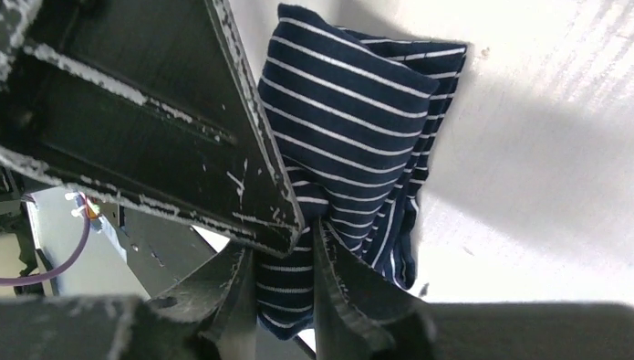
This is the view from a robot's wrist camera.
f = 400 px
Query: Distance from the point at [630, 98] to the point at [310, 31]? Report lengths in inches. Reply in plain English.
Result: About 3.4 inches.
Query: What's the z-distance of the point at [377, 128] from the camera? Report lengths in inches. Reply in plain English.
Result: I'd estimate 4.9 inches.
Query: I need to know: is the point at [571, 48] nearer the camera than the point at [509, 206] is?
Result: yes
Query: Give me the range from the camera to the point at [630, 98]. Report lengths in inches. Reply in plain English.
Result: 4.2 inches from the camera.
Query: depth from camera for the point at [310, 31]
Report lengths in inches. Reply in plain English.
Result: 4.7 inches from the camera.
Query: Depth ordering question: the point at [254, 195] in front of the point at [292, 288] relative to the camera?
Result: yes
